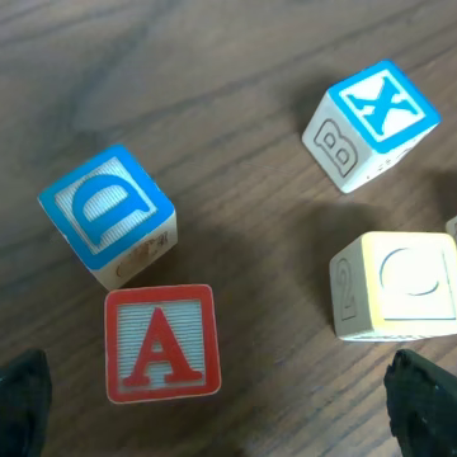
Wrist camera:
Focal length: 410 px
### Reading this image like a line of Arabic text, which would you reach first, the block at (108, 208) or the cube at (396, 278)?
The cube.

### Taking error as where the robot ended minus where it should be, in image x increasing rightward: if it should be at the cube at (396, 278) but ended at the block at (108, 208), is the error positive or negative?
Negative.

